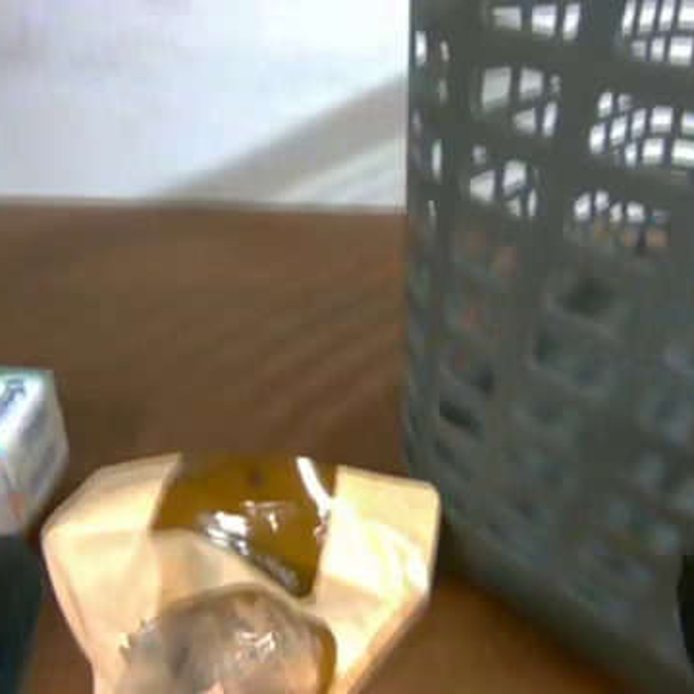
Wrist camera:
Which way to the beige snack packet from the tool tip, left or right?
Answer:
Left
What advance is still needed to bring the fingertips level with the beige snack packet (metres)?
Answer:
About 0.097 meters
